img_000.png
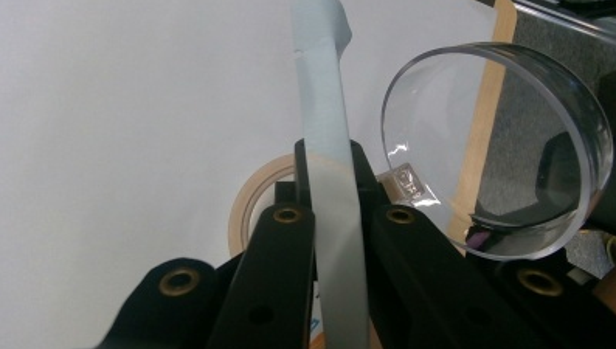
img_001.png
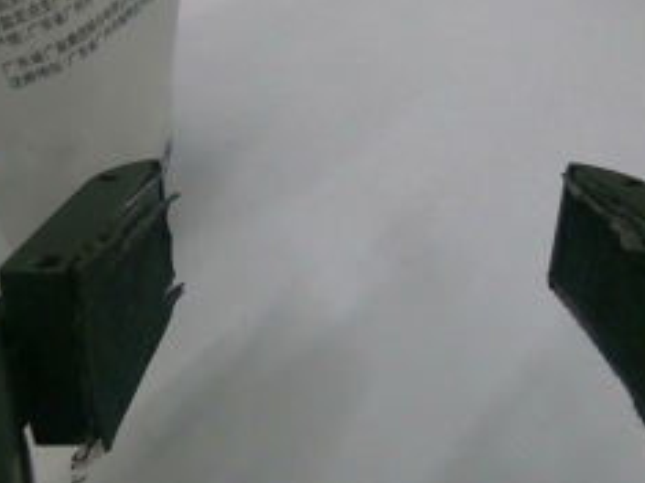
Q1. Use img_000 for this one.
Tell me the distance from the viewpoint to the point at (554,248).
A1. About 3.6 inches from the camera.

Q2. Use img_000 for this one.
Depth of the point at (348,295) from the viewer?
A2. Close to 3.1 inches.

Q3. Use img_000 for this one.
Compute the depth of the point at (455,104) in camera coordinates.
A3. About 11.6 inches.

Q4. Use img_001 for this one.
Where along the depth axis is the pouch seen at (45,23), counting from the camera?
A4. Approximately 3.7 inches.

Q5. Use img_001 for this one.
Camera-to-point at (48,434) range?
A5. Roughly 3.0 inches from the viewpoint.

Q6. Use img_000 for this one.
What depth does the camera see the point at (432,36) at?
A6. I'd estimate 12.0 inches.

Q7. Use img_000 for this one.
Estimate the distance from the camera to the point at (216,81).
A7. Roughly 10.7 inches from the viewpoint.

